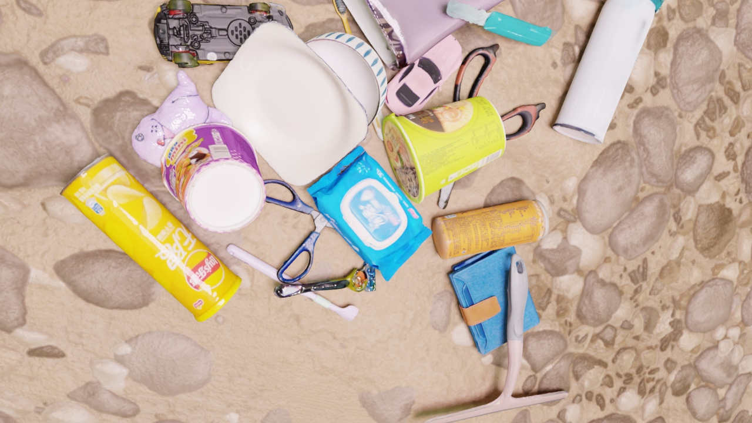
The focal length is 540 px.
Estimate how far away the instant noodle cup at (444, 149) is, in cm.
65.4
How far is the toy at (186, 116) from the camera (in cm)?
62.6
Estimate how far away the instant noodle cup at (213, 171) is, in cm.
60.4
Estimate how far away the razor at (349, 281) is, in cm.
68.8
